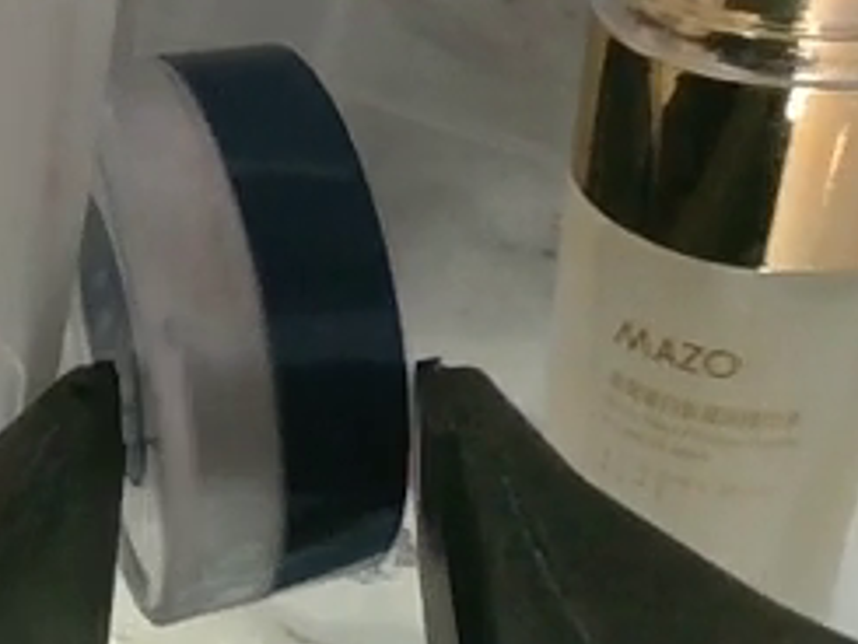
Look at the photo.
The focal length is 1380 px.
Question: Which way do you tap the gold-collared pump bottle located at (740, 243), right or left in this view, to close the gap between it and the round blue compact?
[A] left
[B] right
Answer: [A]

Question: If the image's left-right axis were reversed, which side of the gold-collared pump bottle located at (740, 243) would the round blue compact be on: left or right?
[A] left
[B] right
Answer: [B]

